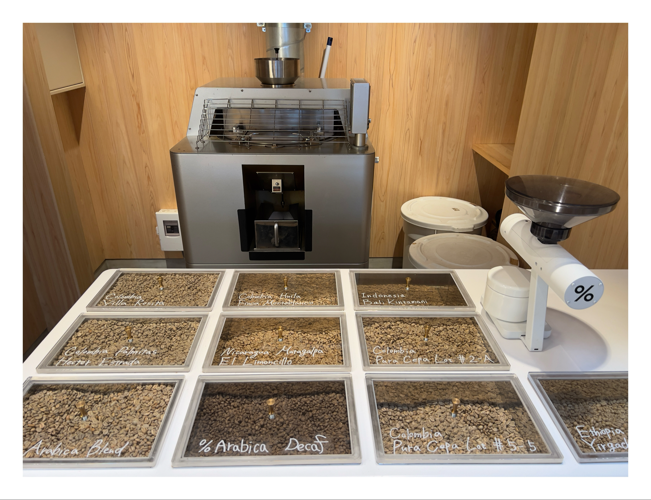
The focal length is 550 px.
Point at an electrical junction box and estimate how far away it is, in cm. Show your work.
Location: (169, 230)
Edges: (165, 210), (172, 251)
Span in the image = √((172 - 165)² + (251 - 210)²) = 42 px
True span ≈ 22.1 cm
Depth = focal length · true span / span in the image = 550 · 22.1 / 42 = 289.4 cm
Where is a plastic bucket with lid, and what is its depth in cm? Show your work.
Location: (459, 253)
Edges: (409, 251), (514, 254)
Span in the image = √((514 - 409)² + (254 - 251)²) = 105 px
True span ≈ 37.2 cm
Depth = focal length · true span / span in the image = 550 · 37.2 / 105 = 194.9 cm
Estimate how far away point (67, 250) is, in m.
2.362
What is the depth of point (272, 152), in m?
1.978
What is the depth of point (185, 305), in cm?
133.3
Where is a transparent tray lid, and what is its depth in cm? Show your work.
Location: (456, 421)
Edges: (370, 409), (548, 433)
Span in the image = √((548 - 370)² + (433 - 409)²) = 180 px
True span ≈ 35.2 cm
Depth = focal length · true span / span in the image = 550 · 35.2 / 180 = 107.6 cm
